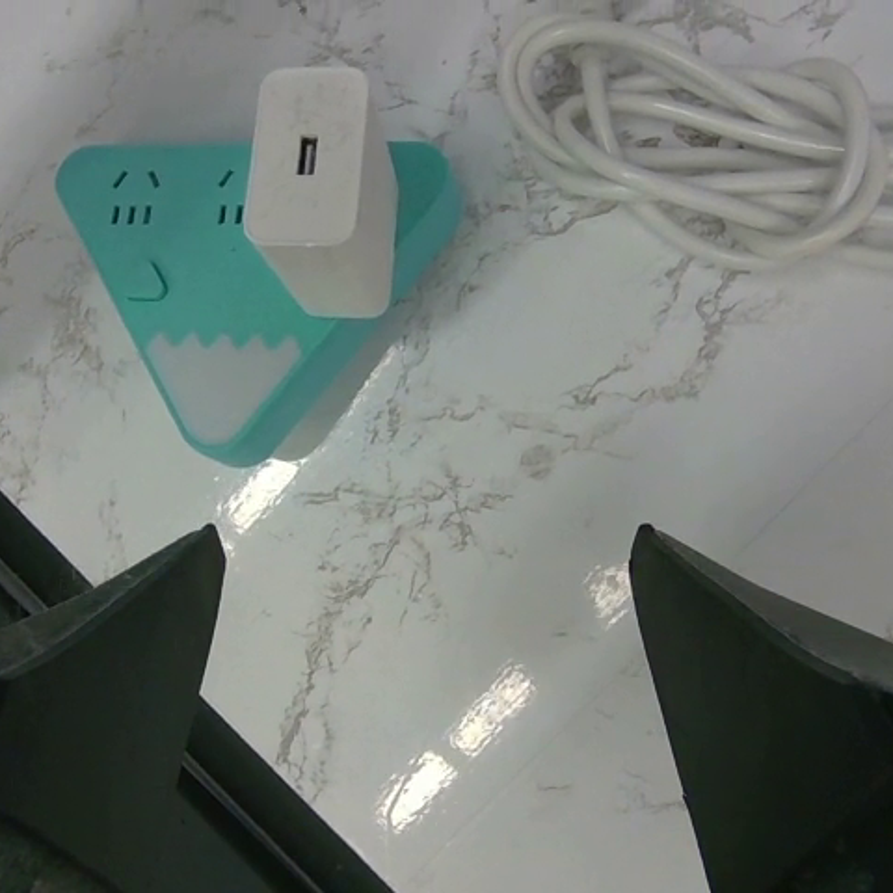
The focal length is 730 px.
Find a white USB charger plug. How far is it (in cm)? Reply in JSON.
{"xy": [319, 214], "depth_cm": 19.6}
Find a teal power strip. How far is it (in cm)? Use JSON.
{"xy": [237, 358], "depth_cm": 25.2}
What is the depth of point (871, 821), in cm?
6.9
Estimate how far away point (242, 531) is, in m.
0.300
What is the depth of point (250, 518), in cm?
30.0
